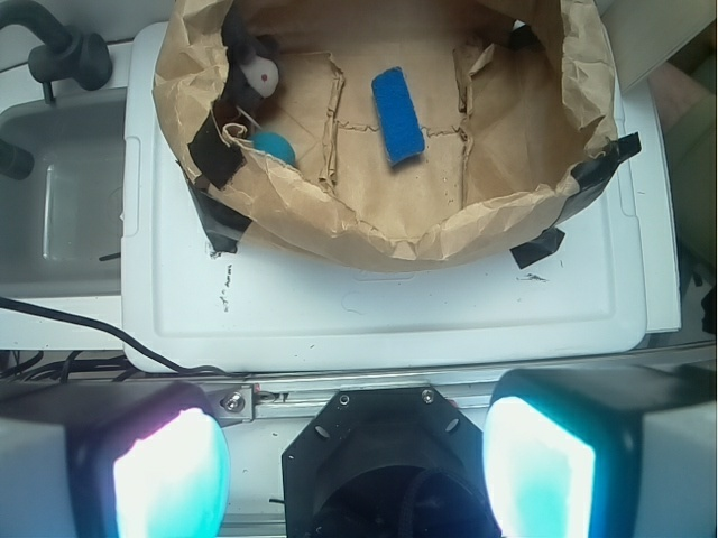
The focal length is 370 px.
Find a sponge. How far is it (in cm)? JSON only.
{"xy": [398, 116], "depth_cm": 27.7}
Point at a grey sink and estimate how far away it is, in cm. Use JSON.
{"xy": [56, 214], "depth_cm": 36.5}
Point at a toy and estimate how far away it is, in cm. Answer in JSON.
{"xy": [260, 70], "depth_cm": 25.2}
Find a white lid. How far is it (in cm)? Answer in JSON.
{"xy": [393, 308], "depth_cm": 28.4}
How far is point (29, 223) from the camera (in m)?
0.356
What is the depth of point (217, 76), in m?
0.189
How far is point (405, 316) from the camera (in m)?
0.284
